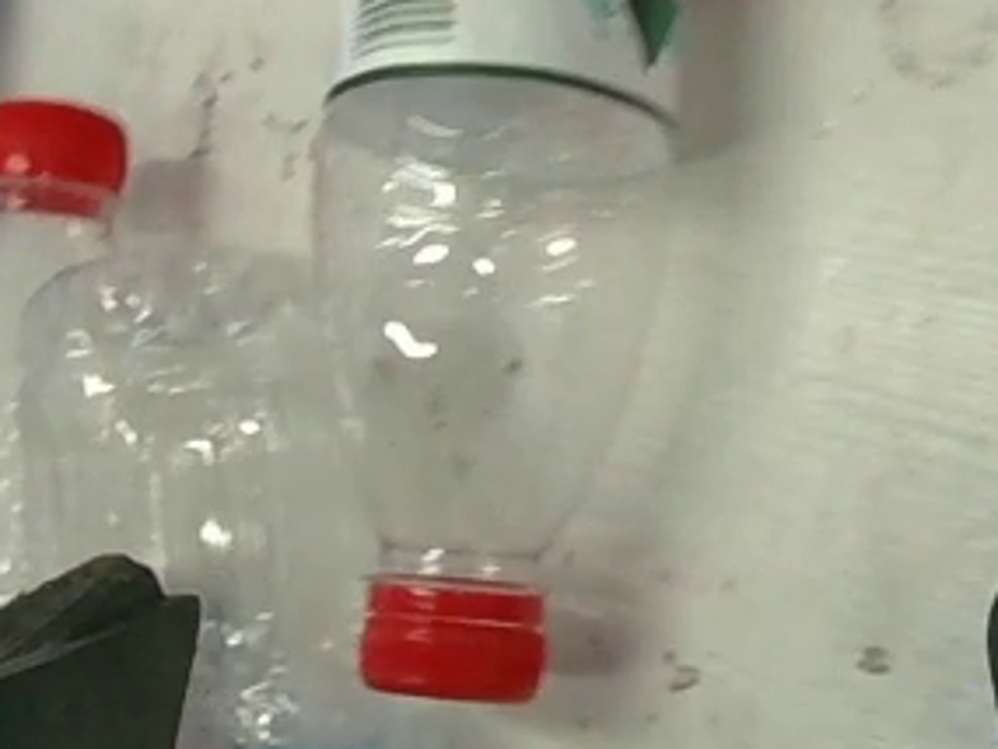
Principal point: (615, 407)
Prompt: Camera-frame coordinates of the bottle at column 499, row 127 (x right, y down, z forward), in mm?
Response: (-19, -46, 249)

